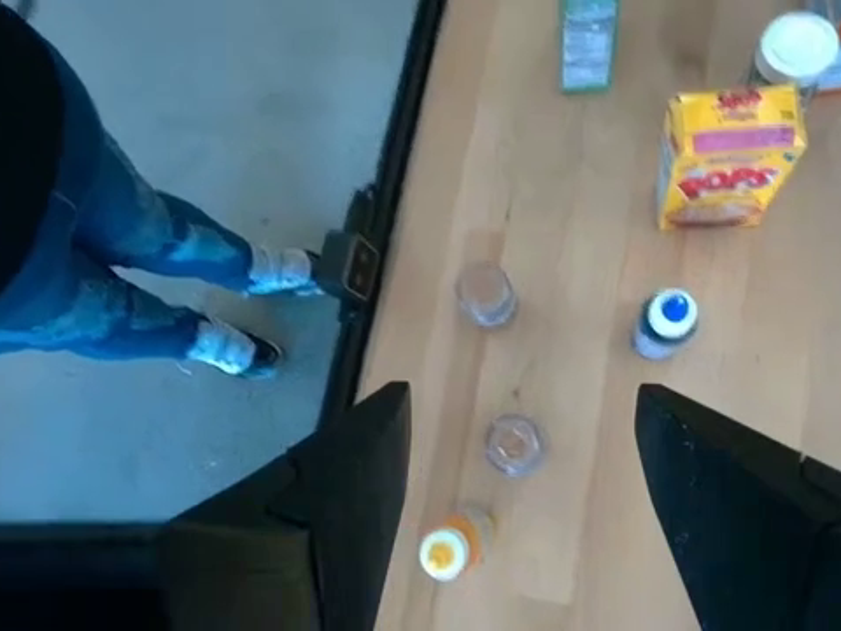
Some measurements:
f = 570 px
Give me the side offset to the blue-capped bottle, measured from the fingertips. Answer in inches.
Roughly 4.0 in right.
After a 10 in push forward along its pointing axis, is the end effector still shy of the blue-capped bottle?
No.
